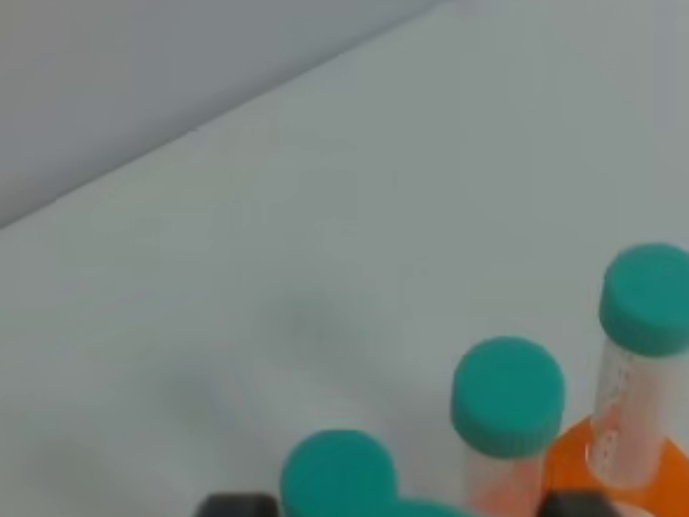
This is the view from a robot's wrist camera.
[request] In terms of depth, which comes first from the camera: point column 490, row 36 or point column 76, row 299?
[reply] Point column 76, row 299.
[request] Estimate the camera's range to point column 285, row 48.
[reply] Approx. 524 millimeters.
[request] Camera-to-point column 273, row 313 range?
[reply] Approx. 481 millimeters.
